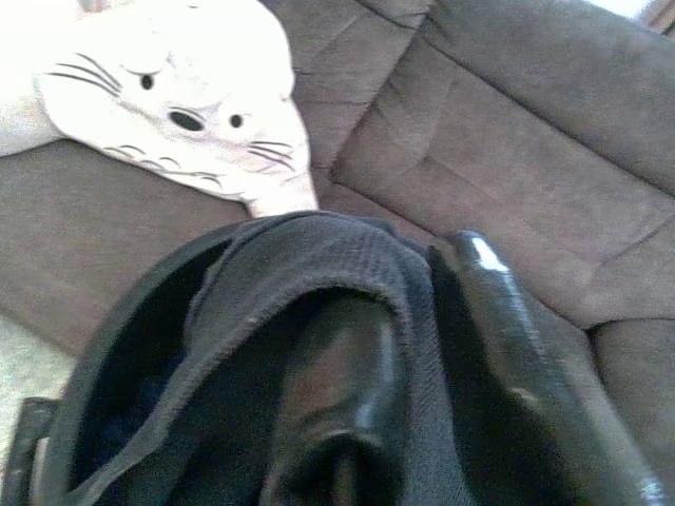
Is the gap between the camera and the dark knitted garment located at (316, 254) smaller than 4 centimeters? Yes or no?
Answer:
no
How far from the camera would you say the spot at (81, 40) is? Tell me briefly.
Answer:
The spot at (81, 40) is at a depth of 53.0 centimeters.
depth from camera for the spot at (23, 90)
Tell me briefly.
Answer:
The z-distance from the camera to the spot at (23, 90) is 53.3 centimeters.
